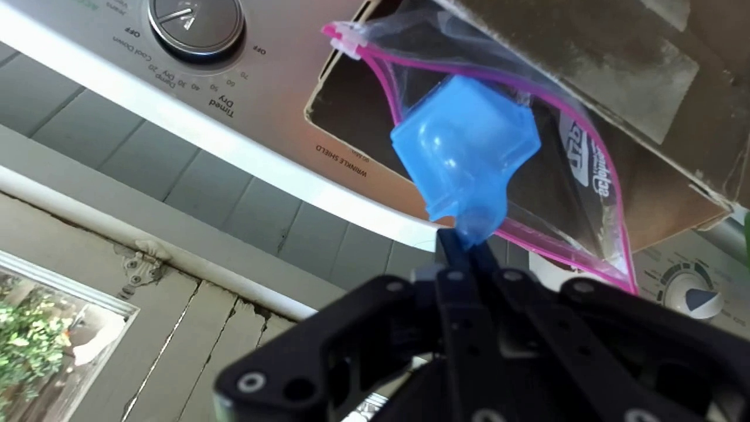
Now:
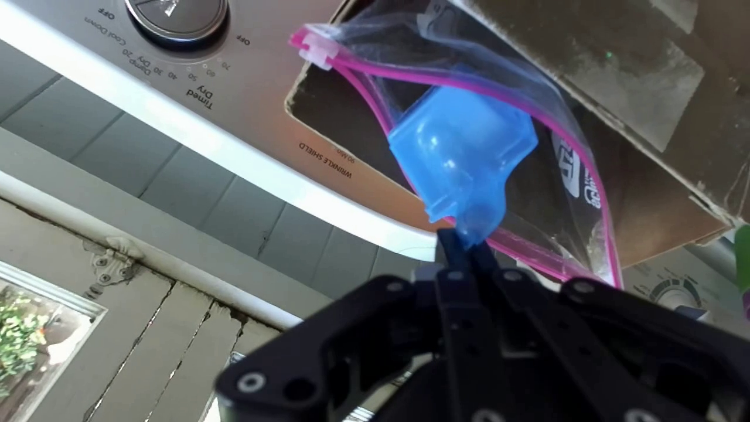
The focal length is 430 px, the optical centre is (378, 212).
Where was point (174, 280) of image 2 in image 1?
[200, 279]
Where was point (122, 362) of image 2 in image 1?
[156, 358]
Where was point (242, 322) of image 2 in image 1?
[266, 317]
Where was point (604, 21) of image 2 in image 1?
[601, 24]
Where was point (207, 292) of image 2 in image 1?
[231, 289]
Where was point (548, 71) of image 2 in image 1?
[549, 74]
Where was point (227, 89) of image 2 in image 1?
[246, 98]
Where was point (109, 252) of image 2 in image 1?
[138, 254]
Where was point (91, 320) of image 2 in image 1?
[125, 319]
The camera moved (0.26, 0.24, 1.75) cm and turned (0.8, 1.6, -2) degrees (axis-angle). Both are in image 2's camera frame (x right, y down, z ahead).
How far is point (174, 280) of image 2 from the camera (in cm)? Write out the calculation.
Same point in image 1: (200, 279)
Lens distortion: small
Without the rotation = (200, 279) rotated by (-0.8, -1.6, 2) degrees = (183, 279)
Shift in x = 183 - 174 = 9 px, too small to triangulate
Depth by eye: about 52.1 cm
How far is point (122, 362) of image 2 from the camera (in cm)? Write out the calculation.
Same point in image 1: (156, 358)
Lens distortion: small
Without the rotation = (156, 358) rotated by (-0.8, -1.6, 2) degrees = (134, 359)
Shift in x = 134 - 122 = 12 px
Pixels from centre = 134 - 378 = -244 px
Depth = (focal length * move right - pixels from centre * move ahead) / shift = (430 * 0.26 - (-244) * 1.75) / 12 = (111.8 - (-427)) / 12 = 538.8 / 12 = 44.9 cm
